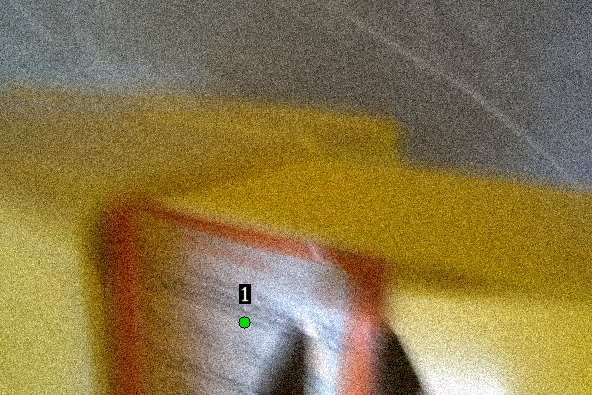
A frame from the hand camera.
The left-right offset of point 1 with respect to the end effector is 31 mm to the left.
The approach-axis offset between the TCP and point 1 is 17 mm.
